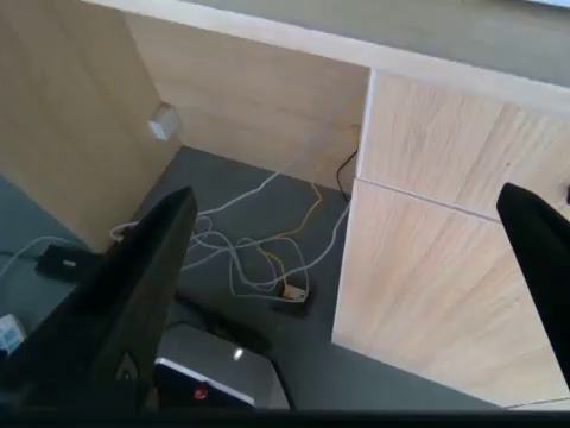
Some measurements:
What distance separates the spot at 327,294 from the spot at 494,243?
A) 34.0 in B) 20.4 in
A) 34.0 in

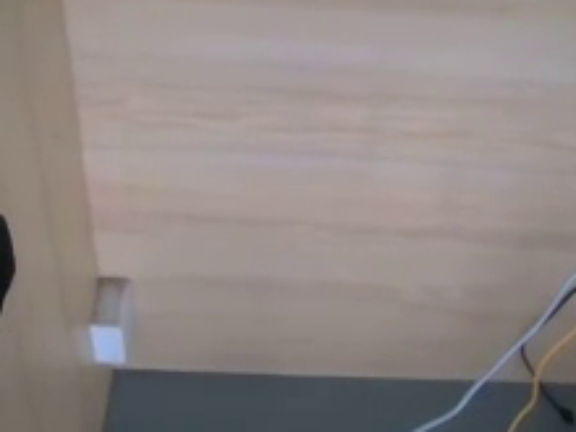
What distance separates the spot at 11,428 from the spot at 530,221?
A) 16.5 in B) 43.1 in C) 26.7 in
C) 26.7 in

